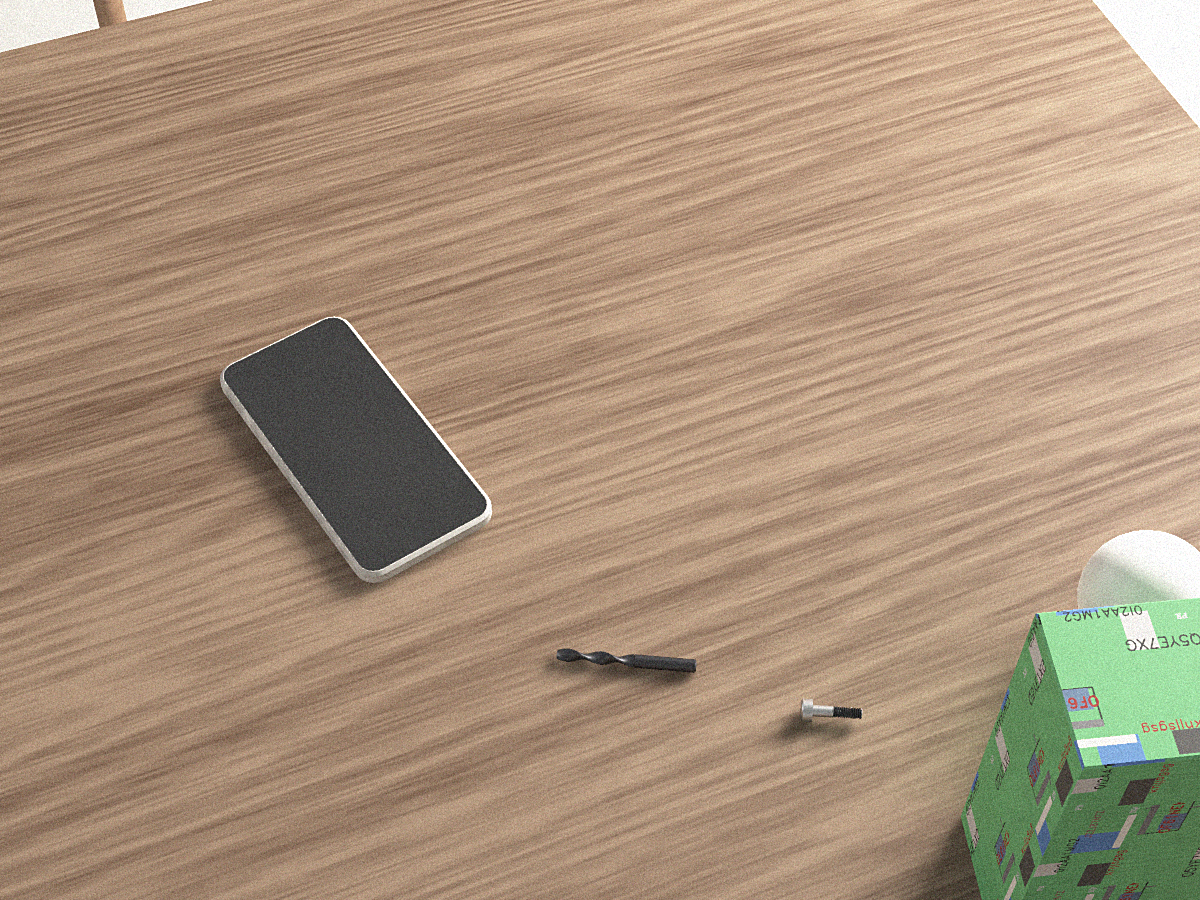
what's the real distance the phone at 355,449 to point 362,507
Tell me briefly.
roughly 33mm

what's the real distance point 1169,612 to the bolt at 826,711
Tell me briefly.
roughly 185mm

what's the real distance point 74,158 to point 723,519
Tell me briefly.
roughly 397mm

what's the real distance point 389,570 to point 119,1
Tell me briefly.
roughly 1230mm

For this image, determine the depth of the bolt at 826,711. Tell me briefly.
Its depth is about 810mm.

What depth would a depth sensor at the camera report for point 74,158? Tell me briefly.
Somewhere near 1005mm.

